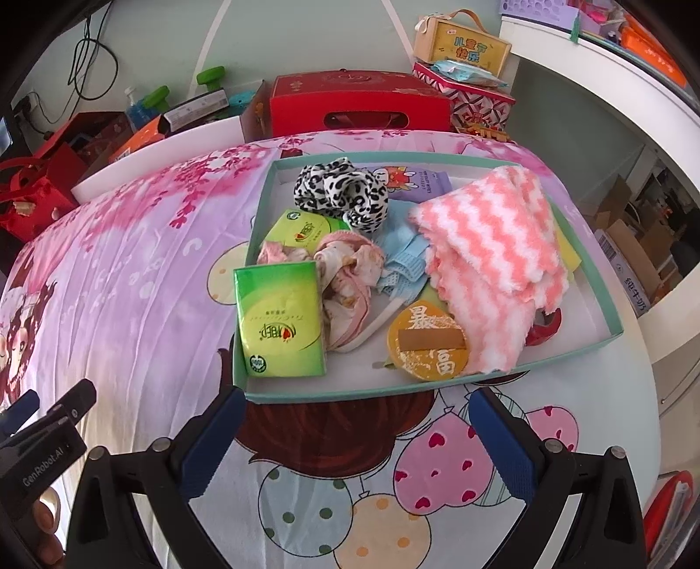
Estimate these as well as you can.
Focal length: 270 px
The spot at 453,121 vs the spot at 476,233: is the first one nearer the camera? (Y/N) N
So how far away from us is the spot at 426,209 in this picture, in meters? I'd estimate 0.170 meters.
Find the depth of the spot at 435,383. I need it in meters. Maybe 0.134 meters.
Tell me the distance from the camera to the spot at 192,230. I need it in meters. Roughly 0.230 meters.
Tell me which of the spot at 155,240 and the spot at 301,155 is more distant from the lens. The spot at 301,155 is further.
